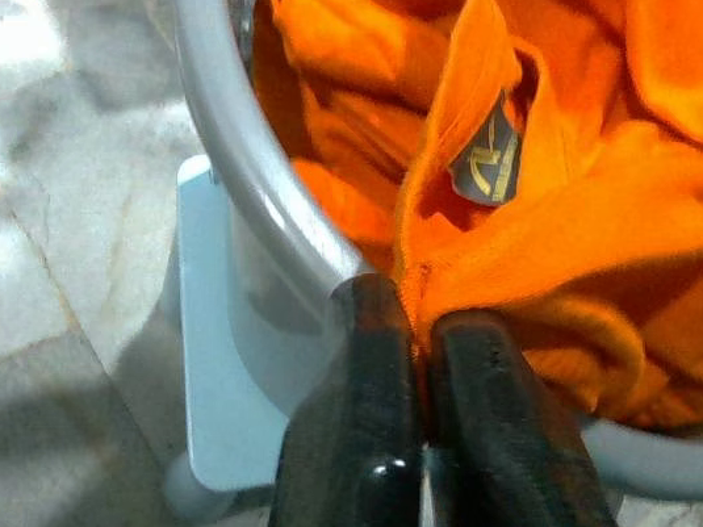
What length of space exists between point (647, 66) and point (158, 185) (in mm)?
656

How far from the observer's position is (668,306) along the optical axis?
11.4 centimetres

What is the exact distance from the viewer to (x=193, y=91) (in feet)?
0.450

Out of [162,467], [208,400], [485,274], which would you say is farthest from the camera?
[162,467]

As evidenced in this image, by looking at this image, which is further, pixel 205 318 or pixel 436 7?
pixel 205 318

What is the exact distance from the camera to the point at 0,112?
0.703 m

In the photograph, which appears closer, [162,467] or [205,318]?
[205,318]

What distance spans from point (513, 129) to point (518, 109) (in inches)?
0.54

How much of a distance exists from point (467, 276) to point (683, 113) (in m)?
0.116

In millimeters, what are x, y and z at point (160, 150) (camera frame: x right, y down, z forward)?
(-258, -153, 737)

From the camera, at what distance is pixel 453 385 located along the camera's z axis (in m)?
0.068

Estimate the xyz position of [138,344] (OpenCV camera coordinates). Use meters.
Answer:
(-0.251, 0.097, 0.637)

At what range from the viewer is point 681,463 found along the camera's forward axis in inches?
4.97

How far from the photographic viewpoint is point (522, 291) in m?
0.088

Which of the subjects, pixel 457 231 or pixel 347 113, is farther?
pixel 347 113

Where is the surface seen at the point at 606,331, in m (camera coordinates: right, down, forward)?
(0.050, 0.013, 0.102)

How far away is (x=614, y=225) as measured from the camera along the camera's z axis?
3.90 inches

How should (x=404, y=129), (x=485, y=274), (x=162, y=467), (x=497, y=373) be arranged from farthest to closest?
(x=162, y=467) → (x=404, y=129) → (x=485, y=274) → (x=497, y=373)

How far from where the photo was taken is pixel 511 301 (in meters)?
0.088

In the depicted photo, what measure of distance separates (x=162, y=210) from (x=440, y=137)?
64.6cm

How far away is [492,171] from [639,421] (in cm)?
7.8

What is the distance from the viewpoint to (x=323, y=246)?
0.383ft
